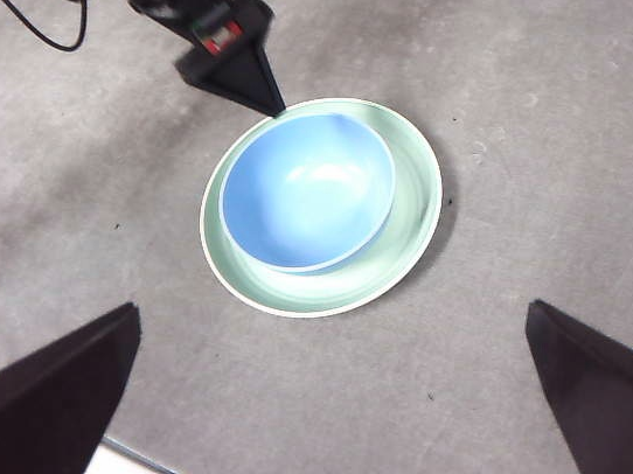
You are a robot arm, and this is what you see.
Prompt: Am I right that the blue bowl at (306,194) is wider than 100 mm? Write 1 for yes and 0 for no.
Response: 1

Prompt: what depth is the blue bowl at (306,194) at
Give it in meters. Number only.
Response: 0.45

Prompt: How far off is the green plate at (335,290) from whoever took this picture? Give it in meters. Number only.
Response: 0.41

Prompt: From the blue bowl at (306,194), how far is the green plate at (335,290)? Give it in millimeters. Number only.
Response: 90

